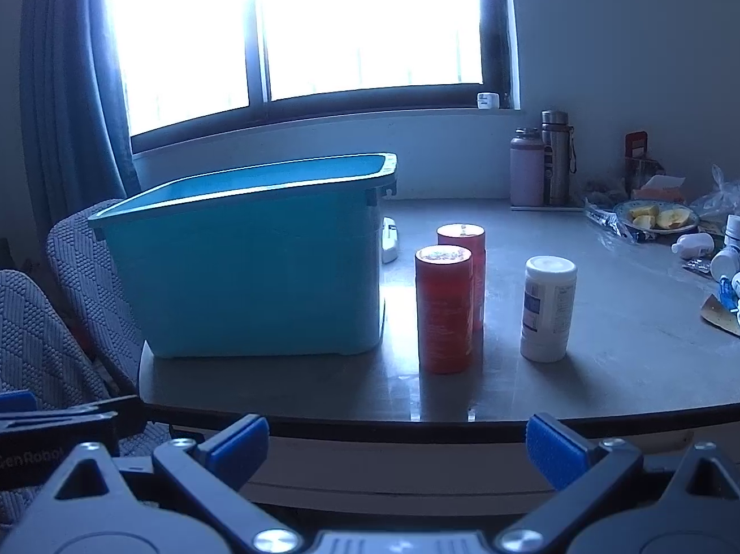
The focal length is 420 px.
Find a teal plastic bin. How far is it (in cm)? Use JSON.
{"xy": [245, 273], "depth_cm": 35.3}
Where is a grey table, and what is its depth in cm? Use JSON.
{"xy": [631, 347], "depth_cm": 39.2}
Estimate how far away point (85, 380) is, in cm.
68.8
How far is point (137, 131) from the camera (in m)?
1.15
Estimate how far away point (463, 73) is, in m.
1.06
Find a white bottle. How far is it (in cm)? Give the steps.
Location: (548, 310)
Endpoints: (545, 363), (552, 256)
Size in pixels = √((552 − 545)² + (363 − 256)²) = 107 px
True size ≈ 9.9 cm
Depth = focal length × true size ÷ size in pixels = 420 × 9.9 ÷ 107 = 38.9 cm
